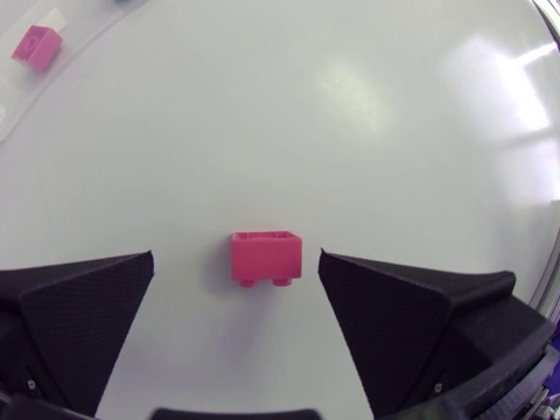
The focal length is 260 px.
Q: Camera-to-spot at pixel x=125, y=34 range?
A: 5.1 inches
Q: Estimate the real-world distance between the spot at pixel x=245, y=412 and the pink brick at pixel x=37, y=46.
A: 11.9 inches
Q: What's the camera's distance to the spot at pixel x=352, y=296?
A: 3.3 inches
Q: Depth reading at the spot at pixel x=245, y=412?
A: 5.9 inches
Q: Would you say the pink brick at pixel x=37, y=46 sits under 2 inches away from the camera?
A: No
Q: The spot at pixel x=307, y=359: less than 3 inches from camera?
A: No
Q: How far away does the spot at pixel x=96, y=235 sit from the point where this was shot?
A: 5.2 inches
Q: What's the depth of the spot at pixel x=294, y=148 in this frame?
A: 5.9 inches
